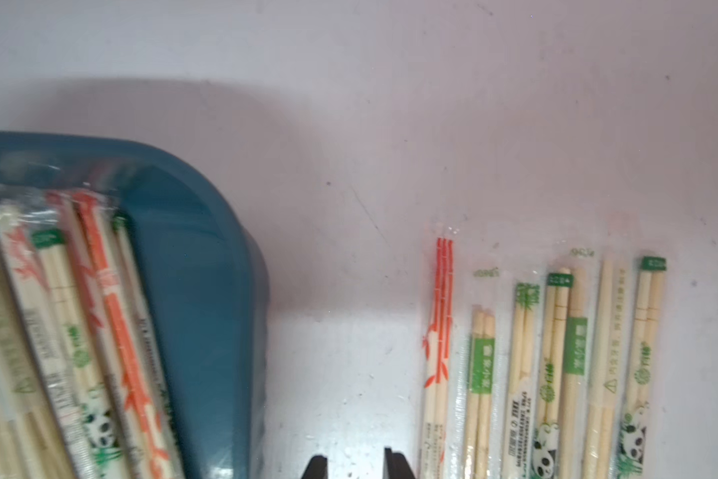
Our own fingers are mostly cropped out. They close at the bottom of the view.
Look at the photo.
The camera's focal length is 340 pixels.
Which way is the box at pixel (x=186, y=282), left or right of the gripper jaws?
left

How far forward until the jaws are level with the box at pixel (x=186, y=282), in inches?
3.4

